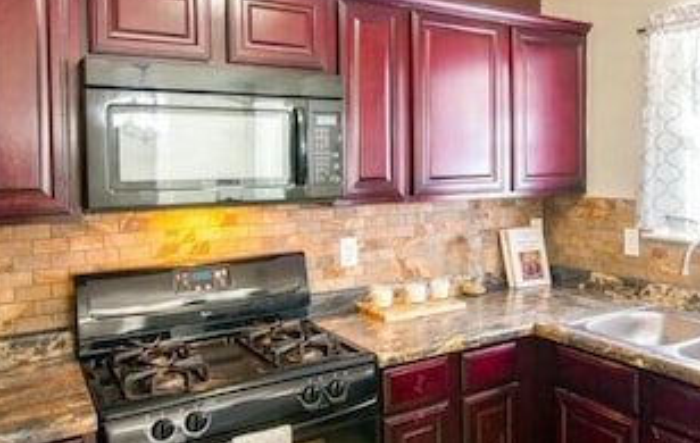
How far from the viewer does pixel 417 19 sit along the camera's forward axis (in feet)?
8.38

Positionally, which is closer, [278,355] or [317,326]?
[278,355]

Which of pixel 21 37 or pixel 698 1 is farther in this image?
pixel 698 1

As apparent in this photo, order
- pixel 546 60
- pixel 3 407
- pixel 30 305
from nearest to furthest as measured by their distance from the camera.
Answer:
1. pixel 3 407
2. pixel 30 305
3. pixel 546 60

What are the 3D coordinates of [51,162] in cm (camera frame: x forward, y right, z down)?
(207, -85, -18)

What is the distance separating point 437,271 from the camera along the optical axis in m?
3.07

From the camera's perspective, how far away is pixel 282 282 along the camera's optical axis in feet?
8.67

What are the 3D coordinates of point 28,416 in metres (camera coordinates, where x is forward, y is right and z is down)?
(1.87, -0.80, 0.50)

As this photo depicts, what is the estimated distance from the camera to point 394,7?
2.50m

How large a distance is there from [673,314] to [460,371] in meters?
0.96

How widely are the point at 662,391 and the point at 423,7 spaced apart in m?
1.70

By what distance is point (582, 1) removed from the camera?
9.92 feet

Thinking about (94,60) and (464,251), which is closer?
(94,60)

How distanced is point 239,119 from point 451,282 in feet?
4.41

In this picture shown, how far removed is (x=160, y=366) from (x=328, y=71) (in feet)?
3.73

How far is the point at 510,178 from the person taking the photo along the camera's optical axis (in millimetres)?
2861

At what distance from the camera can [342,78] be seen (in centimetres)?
241

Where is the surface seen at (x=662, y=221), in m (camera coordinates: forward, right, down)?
(2.66, 1.39, 0.00)

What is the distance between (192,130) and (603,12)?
200 cm

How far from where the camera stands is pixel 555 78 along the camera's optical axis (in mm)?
2948

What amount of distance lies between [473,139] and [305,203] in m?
0.80

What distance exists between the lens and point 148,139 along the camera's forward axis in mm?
2110

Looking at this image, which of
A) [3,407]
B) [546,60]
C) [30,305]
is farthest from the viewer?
[546,60]
